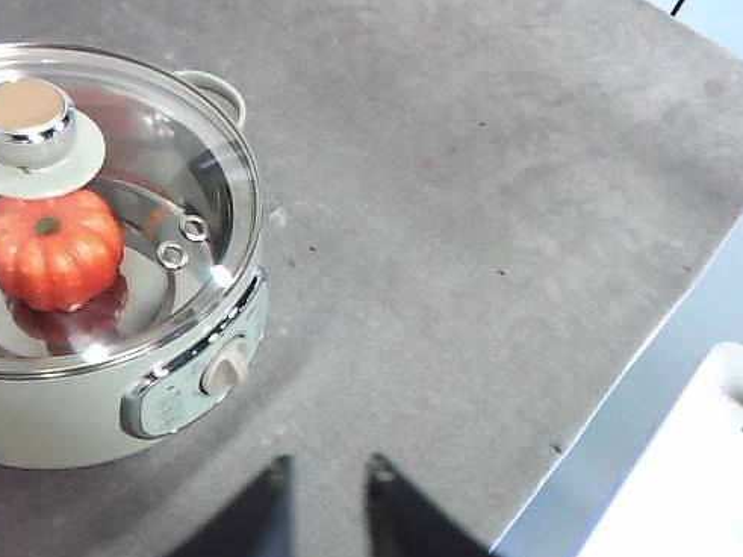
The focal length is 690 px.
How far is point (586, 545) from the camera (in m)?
0.504
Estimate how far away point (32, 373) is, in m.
0.330
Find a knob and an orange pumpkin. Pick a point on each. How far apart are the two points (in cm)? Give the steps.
Knob: pixel (226, 368), depth: about 40.1 cm
Orange pumpkin: pixel (52, 250), depth: about 38.6 cm
Difference in the image plane: about 11.6 cm
Depth difference = 40.1 - 38.6 = 1.5 cm
Total distance = sqrt(difference in the image plane^2 + depth difference^2) = sqrt(11.6^2 + 1.5^2) = 11.7 cm
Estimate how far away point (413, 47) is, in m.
0.732
